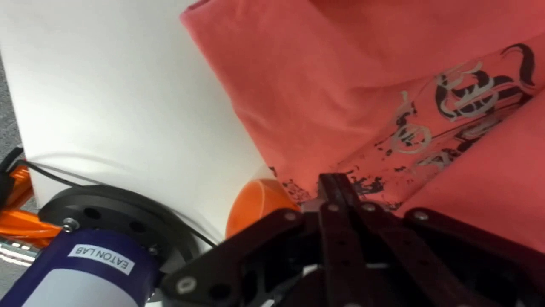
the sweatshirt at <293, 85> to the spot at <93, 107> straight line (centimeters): 15.8
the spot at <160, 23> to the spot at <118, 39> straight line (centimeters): 3.2
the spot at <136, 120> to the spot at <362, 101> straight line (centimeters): 16.8
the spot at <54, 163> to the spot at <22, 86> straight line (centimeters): 7.1
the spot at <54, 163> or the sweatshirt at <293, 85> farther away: spot at <54, 163>
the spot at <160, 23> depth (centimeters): 19.5
